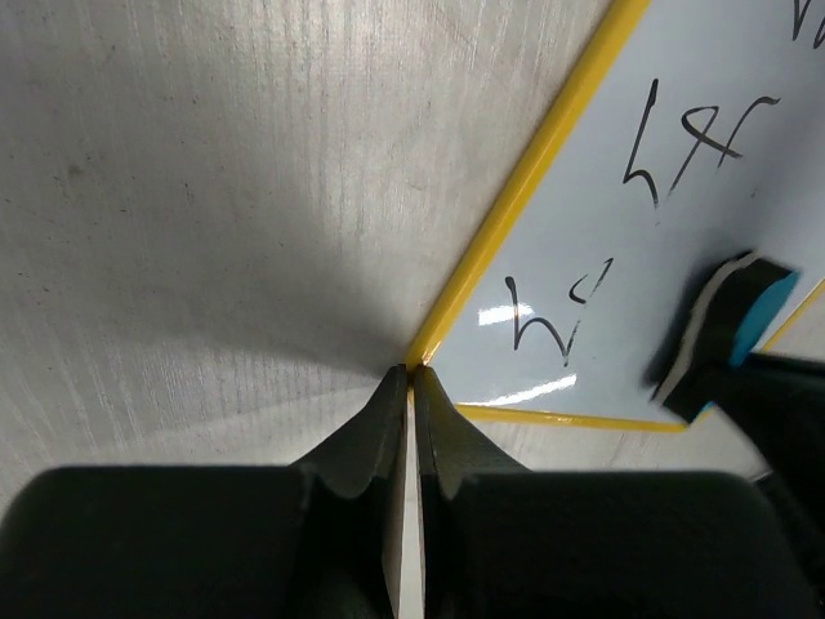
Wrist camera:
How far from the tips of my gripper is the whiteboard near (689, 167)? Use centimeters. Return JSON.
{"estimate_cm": 10.3}
